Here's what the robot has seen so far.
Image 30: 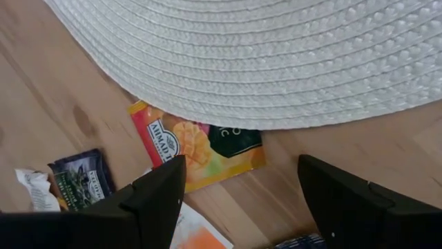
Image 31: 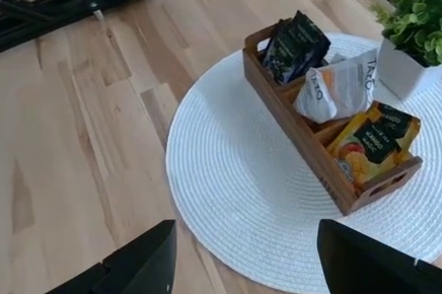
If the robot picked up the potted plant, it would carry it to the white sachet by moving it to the left in the frame.
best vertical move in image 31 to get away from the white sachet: down
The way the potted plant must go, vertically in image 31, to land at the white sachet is down.
